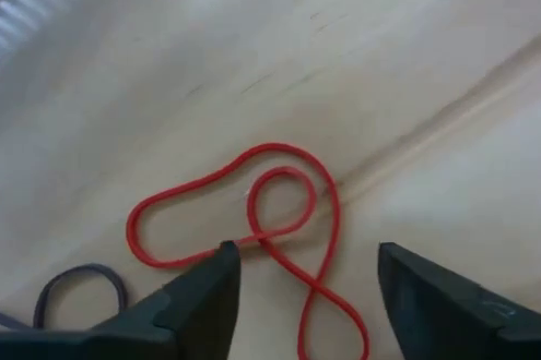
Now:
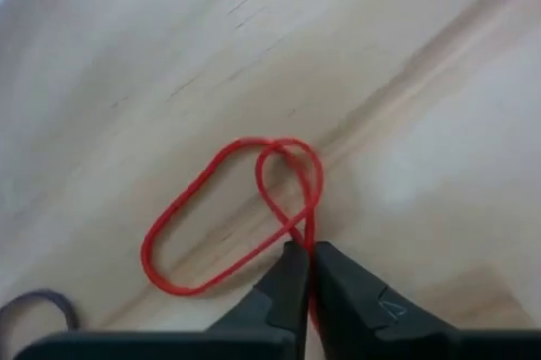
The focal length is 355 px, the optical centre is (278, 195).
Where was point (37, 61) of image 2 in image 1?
[118, 44]
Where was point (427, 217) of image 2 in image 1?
[484, 227]
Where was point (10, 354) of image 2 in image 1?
[56, 325]
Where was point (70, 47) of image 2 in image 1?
[152, 34]
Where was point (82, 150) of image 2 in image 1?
[152, 132]
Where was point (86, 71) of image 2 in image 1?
[165, 58]
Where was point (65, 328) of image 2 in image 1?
[113, 305]
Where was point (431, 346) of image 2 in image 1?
on the gripper
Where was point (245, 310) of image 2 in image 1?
on the gripper
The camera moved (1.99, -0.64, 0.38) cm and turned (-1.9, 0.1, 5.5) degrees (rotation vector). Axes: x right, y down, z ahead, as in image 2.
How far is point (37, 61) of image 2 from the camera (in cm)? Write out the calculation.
Same point in image 1: (118, 44)
Lens distortion: small
Corrected for the turn = (118, 44) rotated by (1.9, -0.1, -5.5) degrees = (100, 46)
Shift in x = 100 - 37 = 63 px
Pixels from centre = 100 - 278 = -178 px
Depth = (focal length · move right - pixels from centre · move ahead) / shift = (355 · 1.99 - (-178) · 0.38) / 63 = (706.45 - (-67.64)) / 63 = 774.09 / 63 = 12.3 cm
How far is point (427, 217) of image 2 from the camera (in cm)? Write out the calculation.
Same point in image 1: (484, 227)
Lens distortion: small
Corrected for the turn = (484, 227) rotated by (1.9, -0.1, -5.5) degrees = (484, 195)
Shift in x = 484 - 427 = 57 px
Pixels from centre = 484 - 278 = 206 px
Depth = (focal length · move right - pixels from centre · move ahead) / shift = (355 · 1.99 - 206 · 0.38) / 57 = (706.45 - 78.28) / 57 = 628.17 / 57 = 11.0 cm
